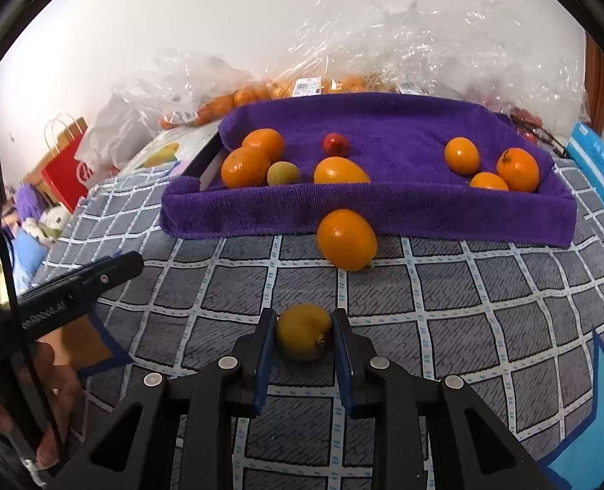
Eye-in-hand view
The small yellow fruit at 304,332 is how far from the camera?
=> The small yellow fruit at 304,332 sits about 10.0 centimetres away.
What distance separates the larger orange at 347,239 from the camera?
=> Depth: 12.9 centimetres.
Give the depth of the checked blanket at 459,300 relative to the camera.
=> Around 11.7 centimetres.
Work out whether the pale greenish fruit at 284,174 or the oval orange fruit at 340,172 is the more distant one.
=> The pale greenish fruit, by depth.
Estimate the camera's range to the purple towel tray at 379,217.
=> Around 14.2 centimetres.
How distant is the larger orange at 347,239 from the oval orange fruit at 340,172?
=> I get 5.3 centimetres.
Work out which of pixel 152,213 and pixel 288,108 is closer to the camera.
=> Pixel 152,213.
